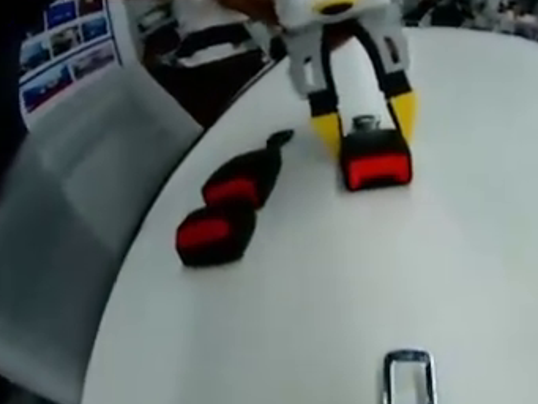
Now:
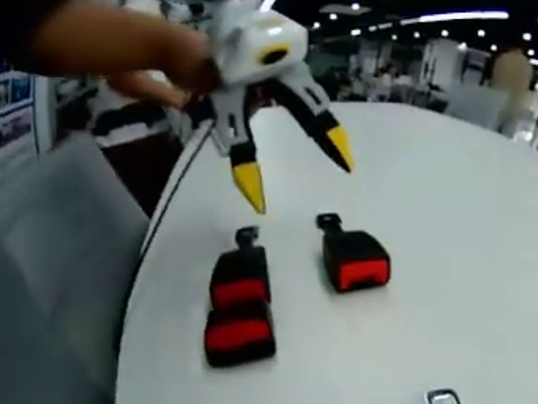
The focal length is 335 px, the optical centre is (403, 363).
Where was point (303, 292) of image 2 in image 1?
[309, 190]
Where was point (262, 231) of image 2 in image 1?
[295, 134]
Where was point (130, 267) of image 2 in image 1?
[168, 168]
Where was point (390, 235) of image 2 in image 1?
[434, 140]
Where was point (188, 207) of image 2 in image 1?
[242, 115]
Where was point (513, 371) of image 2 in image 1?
[526, 320]
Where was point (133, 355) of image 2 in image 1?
[135, 255]
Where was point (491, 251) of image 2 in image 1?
out of view
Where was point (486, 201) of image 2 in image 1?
out of view
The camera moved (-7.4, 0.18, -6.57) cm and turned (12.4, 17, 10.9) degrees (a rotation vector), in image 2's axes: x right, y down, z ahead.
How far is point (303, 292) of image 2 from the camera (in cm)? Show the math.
Match in image 1: (309, 190)
Lens distortion: too large to triangulate
Depth by eye ≈ 27.6 cm
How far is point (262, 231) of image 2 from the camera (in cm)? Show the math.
Match in image 1: (295, 134)
Lens distortion: too large to triangulate
Depth by eye ≈ 34.0 cm
